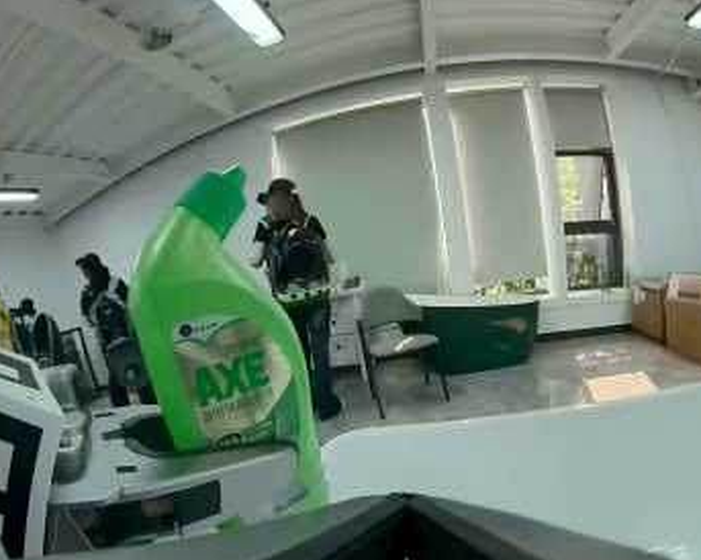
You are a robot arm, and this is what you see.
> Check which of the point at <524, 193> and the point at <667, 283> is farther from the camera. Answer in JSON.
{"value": "point at <524, 193>"}
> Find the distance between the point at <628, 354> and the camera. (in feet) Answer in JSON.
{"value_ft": 5.7}
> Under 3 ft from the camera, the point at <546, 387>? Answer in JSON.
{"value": false}
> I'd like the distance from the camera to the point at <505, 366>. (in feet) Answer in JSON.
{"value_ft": 6.9}
